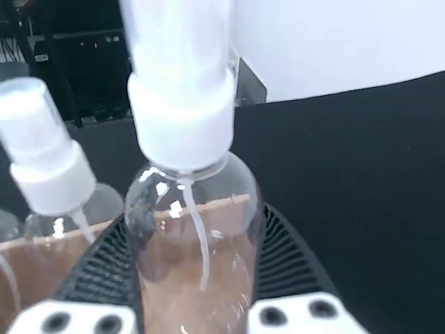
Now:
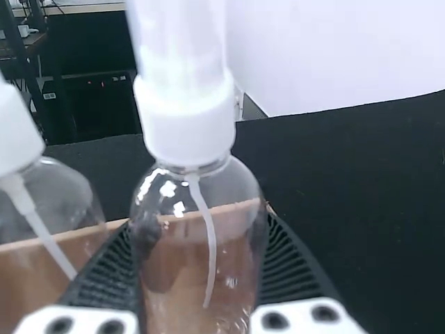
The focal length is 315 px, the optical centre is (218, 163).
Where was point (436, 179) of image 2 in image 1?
[398, 174]
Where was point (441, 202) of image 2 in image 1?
[400, 194]
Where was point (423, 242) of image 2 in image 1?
[380, 228]
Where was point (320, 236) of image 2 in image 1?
[295, 223]
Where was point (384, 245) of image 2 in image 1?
[346, 231]
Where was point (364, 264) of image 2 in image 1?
[329, 246]
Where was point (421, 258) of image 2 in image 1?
[375, 241]
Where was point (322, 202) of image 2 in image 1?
[299, 195]
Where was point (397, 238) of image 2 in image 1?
[358, 225]
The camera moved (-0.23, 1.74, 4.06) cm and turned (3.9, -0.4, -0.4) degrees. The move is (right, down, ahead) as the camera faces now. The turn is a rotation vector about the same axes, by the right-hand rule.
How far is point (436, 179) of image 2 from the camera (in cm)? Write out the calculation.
Same point in image 1: (398, 174)
Lens distortion: small
Corrected for the turn = (398, 174) rotated by (-3.9, 0.4, 0.4) degrees = (402, 197)
Parallax in x = 402 - 436 = -34 px
Pixels from centre = 402 - 218 = 184 px
Depth = (focal length * move right - pixels from centre * move ahead) / parallax = (315 * (-0.23) - 184 * 4.06) / (-34) = (-72.45 - 747.04) / (-34) = -819.49 / (-34) = 24.1 cm
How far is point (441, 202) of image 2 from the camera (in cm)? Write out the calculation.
Same point in image 1: (400, 194)
Lens distortion: small
Corrected for the turn = (400, 194) rotated by (-3.9, 0.4, 0.4) degrees = (404, 217)
Parallax in x = 404 - 441 = -37 px
Pixels from centre = 404 - 218 = 186 px
Depth = (focal length * move right - pixels from centre * move ahead) / parallax = (315 * (-0.23) - 186 * 4.06) / (-37) = (-72.45 - 755.16) / (-37) = -827.61 / (-37) = 22.4 cm
